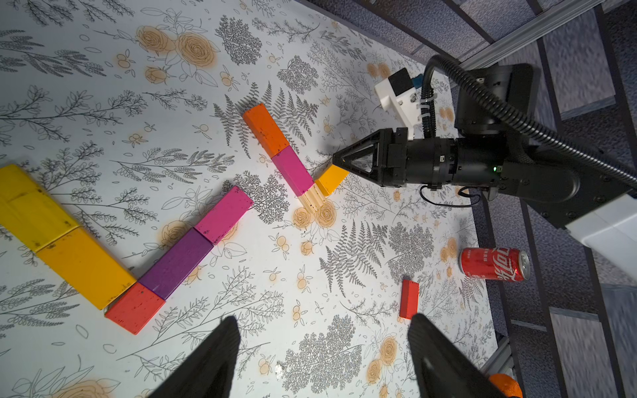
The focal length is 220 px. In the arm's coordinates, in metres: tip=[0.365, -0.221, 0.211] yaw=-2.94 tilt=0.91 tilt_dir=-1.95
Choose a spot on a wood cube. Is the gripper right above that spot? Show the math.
Wood cube: at (311, 200)
Spot straight below the gripper: (222, 284)
Offset right in the picture ≈ 0.101 m
Offset up in the picture ≈ 0.099 m
Picture right, in the arm's axes = (cos(yaw), sin(yaw)) = (cos(-2.94), sin(-2.94)) = (-0.980, -0.200)
Picture up, in the arm's axes = (-sin(yaw), cos(yaw)) = (0.200, -0.980)
Move = offset right × picture right + offset up × picture up = 0.101 × (-0.980, -0.200) + 0.099 × (0.200, -0.980) = (-0.079, -0.117) m
New position = tip + move = (0.365, -0.221) + (-0.079, -0.117) = (0.286, -0.338) m
Length of the move = √((-0.079)² + (-0.117)²) = 0.141 m
Lined up (within 0.02 m)? 0.141 ≥ 0.02, so no
